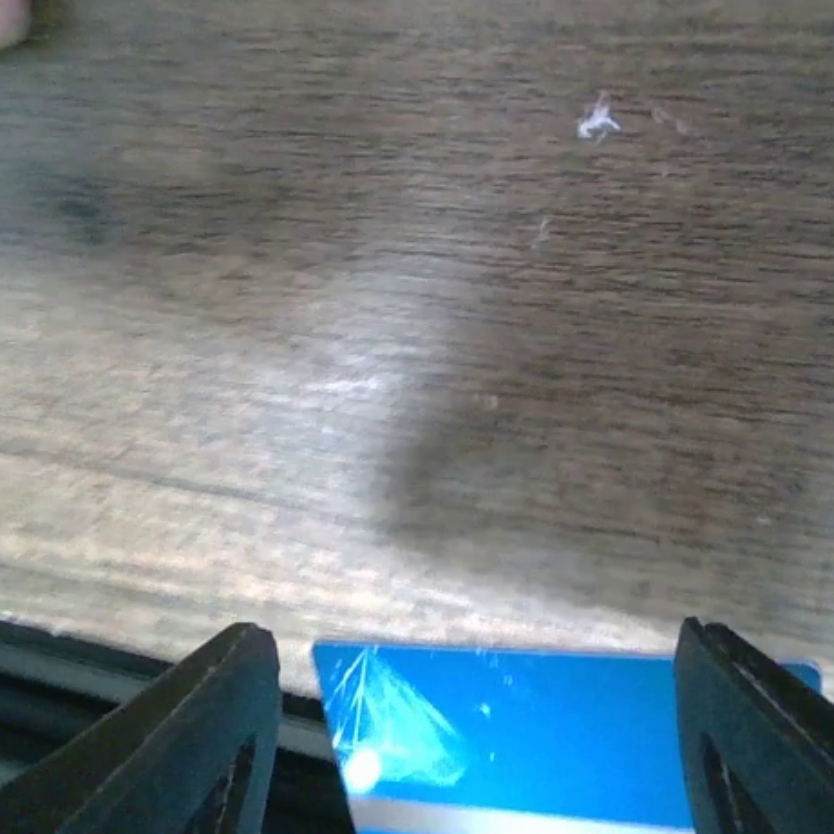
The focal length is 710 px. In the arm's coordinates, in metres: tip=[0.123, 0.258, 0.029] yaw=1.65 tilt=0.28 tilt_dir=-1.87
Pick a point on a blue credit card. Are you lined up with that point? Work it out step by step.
Blue credit card: at (465, 746)
Going straight down, the gripper lands at: (509, 584)
Gap right in the image ≈ -0.008 m
Gap up in the image ≈ -0.036 m
Image right, in the arm's axes = (cos(yaw), sin(yaw)) = (cos(1.65), sin(1.65)) = (-0.079, 0.997)
Image up, in the arm's axes = (-sin(yaw), cos(yaw)) = (-0.997, -0.079)
Move = gap right * image right + gap up * image up = -0.008 * (-0.079, 0.997) + (-0.036) * (-0.997, -0.079) = (0.037, -0.005) m
Target = tip + move = (0.123, 0.258) + (0.037, -0.005) = (0.160, 0.253) m
Distance to move = sqrt(0.037^2 + (-0.005)^2) = 0.037 m
Lined up (within 0.02 m)? 0.037 >= 0.02, so no
